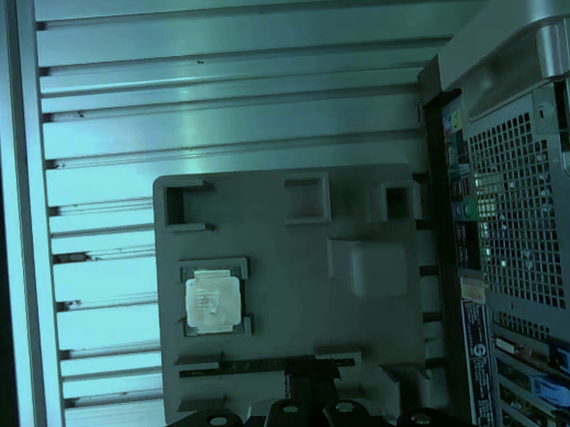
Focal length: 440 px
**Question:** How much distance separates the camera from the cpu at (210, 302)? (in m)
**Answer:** 0.342 m

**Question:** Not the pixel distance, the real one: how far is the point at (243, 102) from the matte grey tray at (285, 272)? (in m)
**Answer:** 0.148 m

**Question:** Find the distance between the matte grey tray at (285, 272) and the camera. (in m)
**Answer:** 0.360 m

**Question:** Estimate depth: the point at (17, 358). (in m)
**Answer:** 0.352 m

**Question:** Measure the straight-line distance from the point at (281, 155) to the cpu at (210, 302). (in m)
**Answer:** 0.135 m

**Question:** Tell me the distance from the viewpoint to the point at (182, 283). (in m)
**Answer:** 0.353 m

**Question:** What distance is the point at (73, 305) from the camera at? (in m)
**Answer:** 0.360 m

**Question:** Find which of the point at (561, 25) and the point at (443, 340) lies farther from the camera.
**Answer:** the point at (443, 340)

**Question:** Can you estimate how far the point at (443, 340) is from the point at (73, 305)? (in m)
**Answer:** 0.313 m

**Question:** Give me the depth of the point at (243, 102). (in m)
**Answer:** 0.370 m

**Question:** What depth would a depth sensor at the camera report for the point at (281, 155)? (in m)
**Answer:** 0.369 m

